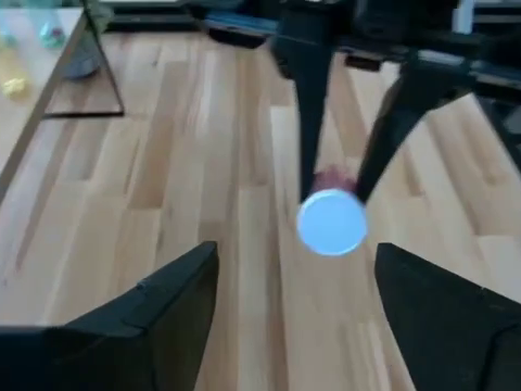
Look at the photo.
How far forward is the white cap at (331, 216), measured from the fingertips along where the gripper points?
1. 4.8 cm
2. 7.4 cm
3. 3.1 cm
1
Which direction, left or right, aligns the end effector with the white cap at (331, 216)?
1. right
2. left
1
